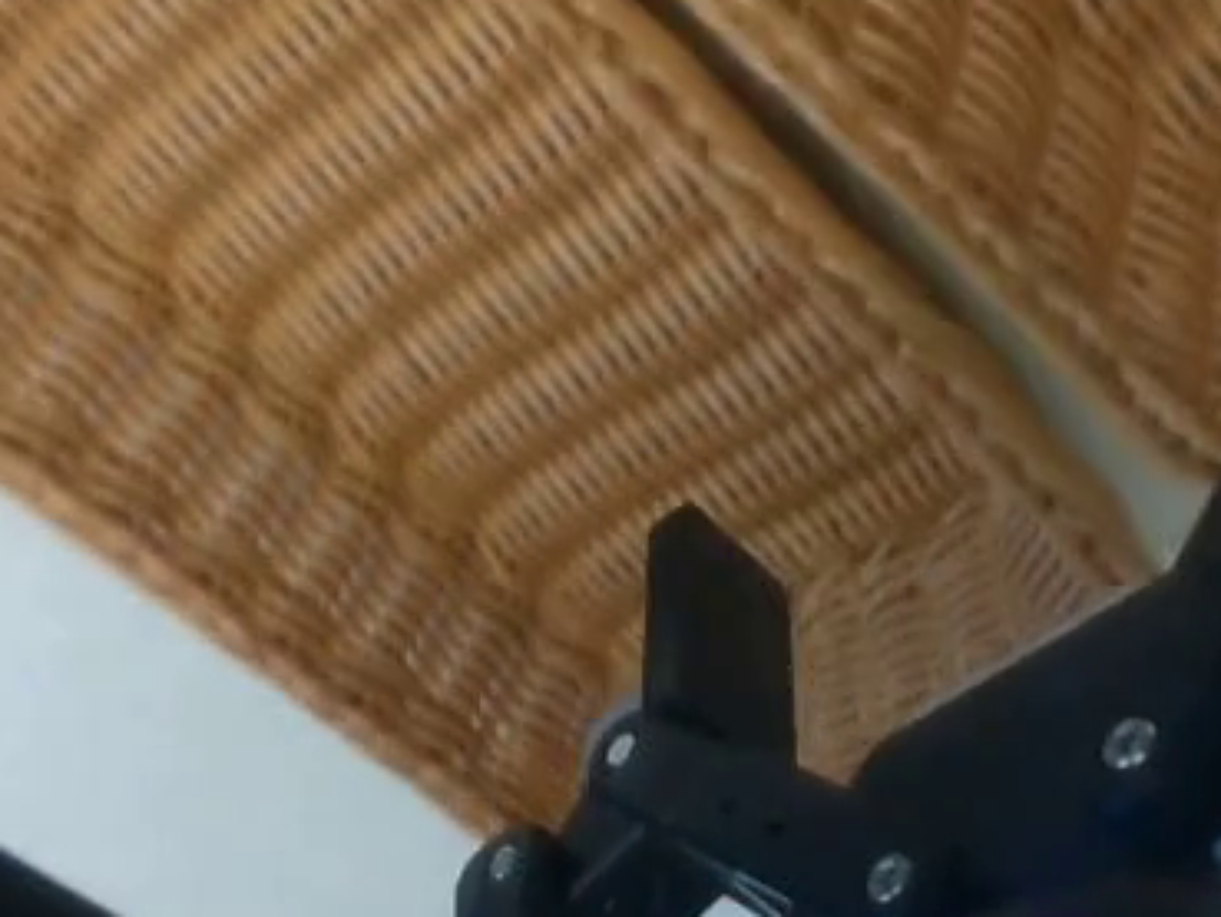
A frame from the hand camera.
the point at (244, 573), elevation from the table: 48 millimetres
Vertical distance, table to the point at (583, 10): 58 millimetres
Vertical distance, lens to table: 359 millimetres
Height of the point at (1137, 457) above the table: 61 millimetres
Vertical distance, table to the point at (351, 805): 0 millimetres
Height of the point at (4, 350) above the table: 38 millimetres
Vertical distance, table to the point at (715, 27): 60 millimetres
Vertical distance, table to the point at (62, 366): 34 millimetres
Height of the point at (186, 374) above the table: 19 millimetres
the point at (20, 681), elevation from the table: 0 millimetres
